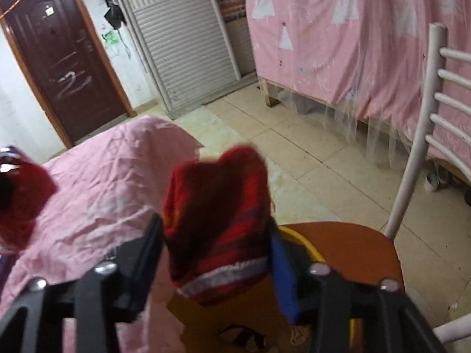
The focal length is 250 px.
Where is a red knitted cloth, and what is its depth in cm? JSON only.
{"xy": [218, 203], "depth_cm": 10.7}
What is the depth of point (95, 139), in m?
0.389
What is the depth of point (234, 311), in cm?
38.5
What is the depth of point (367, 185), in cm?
100.9
